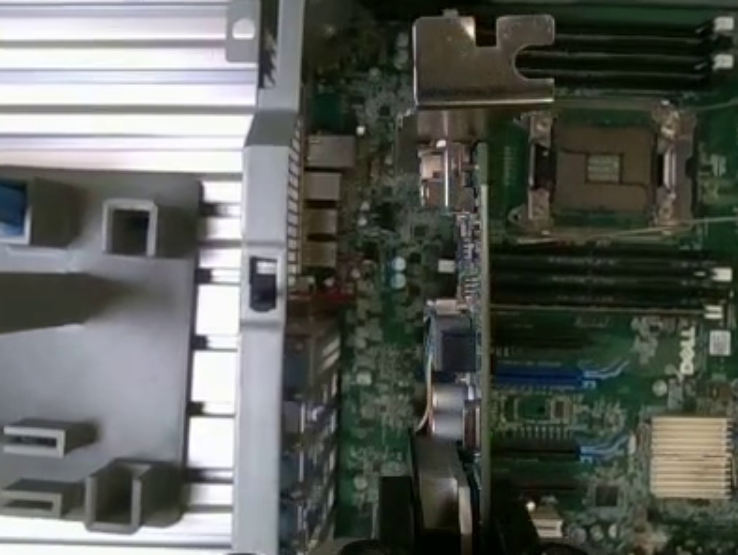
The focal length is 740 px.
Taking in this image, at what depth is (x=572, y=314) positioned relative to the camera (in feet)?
1.326

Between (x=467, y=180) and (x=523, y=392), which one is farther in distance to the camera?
(x=523, y=392)

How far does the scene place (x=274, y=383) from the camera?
265 millimetres

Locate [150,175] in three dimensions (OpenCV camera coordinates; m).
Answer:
(-0.130, -0.061, 0.443)

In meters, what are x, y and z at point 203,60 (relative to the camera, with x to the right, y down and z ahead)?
(-0.099, -0.130, 0.444)

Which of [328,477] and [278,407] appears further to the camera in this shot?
[328,477]

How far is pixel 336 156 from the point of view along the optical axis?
38.5 centimetres

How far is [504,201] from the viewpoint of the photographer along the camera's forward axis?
0.407 meters

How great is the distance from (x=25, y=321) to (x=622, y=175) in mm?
322

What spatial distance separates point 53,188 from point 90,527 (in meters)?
0.191

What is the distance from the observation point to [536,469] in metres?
0.406

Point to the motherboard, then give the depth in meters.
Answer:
(656,302), 0.397 meters

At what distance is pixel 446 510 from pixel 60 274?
350 mm

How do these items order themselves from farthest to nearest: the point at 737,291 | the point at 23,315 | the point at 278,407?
the point at 737,291, the point at 23,315, the point at 278,407

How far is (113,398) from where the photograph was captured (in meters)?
0.438

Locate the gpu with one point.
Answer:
[469, 325]

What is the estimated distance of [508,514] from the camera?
0.420ft

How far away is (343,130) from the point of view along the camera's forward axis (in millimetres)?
410

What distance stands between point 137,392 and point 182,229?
0.327ft
